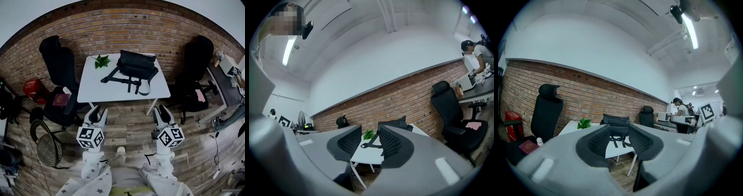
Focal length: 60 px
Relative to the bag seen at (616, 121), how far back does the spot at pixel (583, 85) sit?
approx. 17.1 cm
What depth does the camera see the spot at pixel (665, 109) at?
approx. 204.0 cm
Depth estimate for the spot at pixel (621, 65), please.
approx. 94.0 cm
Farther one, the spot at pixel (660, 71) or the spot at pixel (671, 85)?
the spot at pixel (671, 85)
